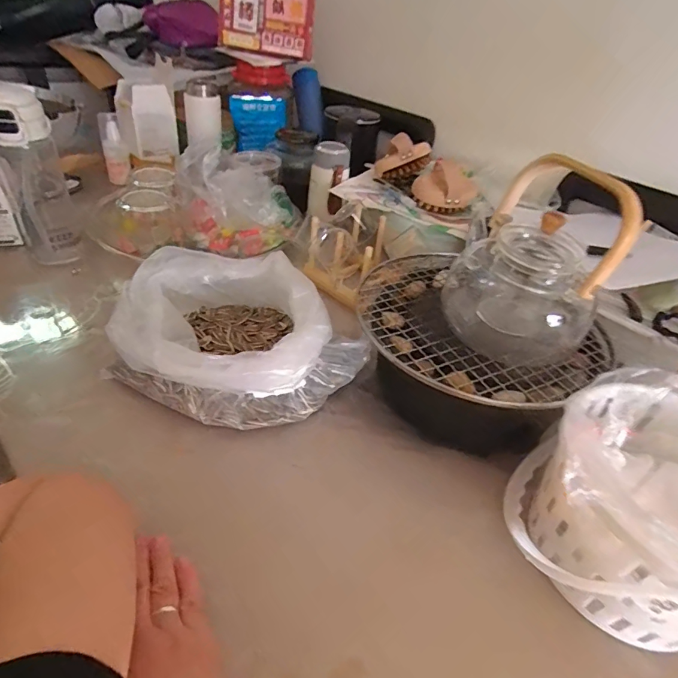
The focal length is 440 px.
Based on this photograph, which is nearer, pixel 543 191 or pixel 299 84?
pixel 543 191

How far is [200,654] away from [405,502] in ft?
0.647

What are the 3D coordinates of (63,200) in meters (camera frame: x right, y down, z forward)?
(-0.557, -0.280, 0.882)

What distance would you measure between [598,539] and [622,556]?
0.015 m

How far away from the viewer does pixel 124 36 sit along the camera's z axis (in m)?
1.180

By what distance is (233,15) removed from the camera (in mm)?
971

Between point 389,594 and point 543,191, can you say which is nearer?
point 389,594

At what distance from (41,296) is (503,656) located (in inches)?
31.55

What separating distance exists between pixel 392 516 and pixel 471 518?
75 mm

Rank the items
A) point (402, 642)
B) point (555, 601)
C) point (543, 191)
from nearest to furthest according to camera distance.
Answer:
point (402, 642) < point (555, 601) < point (543, 191)

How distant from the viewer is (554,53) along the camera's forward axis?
51.98 inches

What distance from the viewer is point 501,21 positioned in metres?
1.301

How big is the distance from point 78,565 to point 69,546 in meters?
0.013

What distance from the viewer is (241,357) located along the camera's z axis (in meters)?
0.402

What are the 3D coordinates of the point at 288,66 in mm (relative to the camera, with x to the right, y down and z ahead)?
(-118, -642, 1028)

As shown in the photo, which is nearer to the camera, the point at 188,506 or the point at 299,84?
the point at 188,506

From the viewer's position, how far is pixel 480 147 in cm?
155.8

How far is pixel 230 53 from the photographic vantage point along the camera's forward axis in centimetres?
100.8

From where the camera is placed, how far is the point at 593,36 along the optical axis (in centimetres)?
125.9

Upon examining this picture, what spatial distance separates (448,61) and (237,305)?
1.376 metres

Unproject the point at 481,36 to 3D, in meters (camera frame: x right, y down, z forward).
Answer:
(0.442, -0.935, 1.351)

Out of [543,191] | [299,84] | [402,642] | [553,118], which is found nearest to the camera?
[402,642]

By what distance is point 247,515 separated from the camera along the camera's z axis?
1.214ft
